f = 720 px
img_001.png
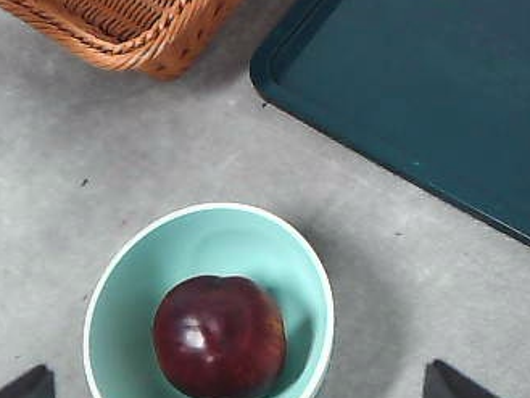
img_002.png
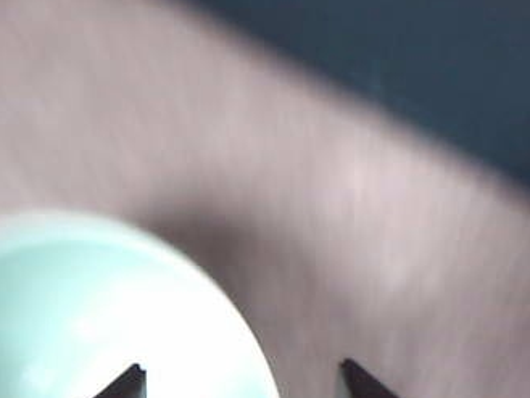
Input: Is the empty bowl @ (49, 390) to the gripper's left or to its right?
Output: The answer is left.
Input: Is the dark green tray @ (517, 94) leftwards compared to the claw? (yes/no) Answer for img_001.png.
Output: no
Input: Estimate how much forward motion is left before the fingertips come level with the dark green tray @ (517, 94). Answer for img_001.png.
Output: It's 28.0 cm.
